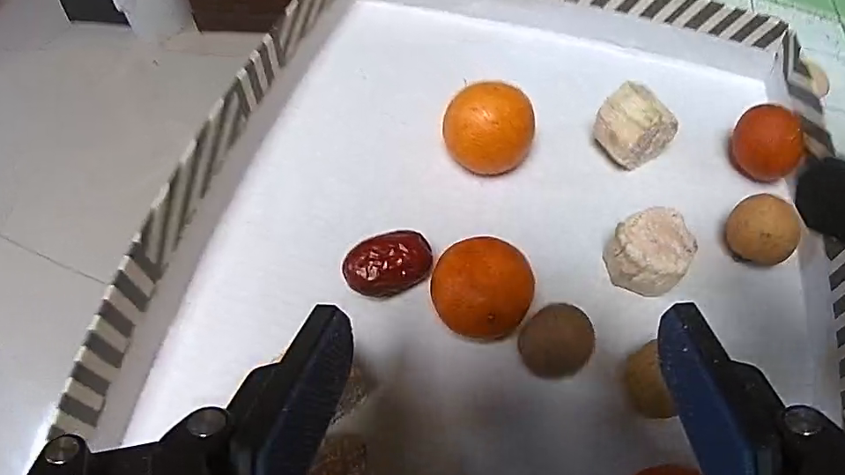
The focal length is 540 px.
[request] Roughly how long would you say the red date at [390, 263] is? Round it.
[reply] 3 cm
